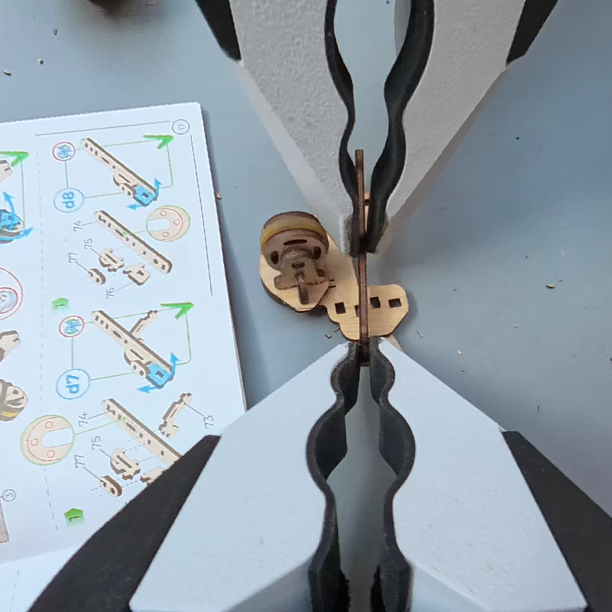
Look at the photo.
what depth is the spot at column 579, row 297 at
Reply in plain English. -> The depth of the spot at column 579, row 297 is 16.6cm.
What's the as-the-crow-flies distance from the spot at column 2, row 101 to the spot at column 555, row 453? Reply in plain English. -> Going straight from the spot at column 2, row 101 to the spot at column 555, row 453 covers 23.5cm.
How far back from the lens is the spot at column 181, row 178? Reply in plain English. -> The camera depth at the spot at column 181, row 178 is 19.0cm.
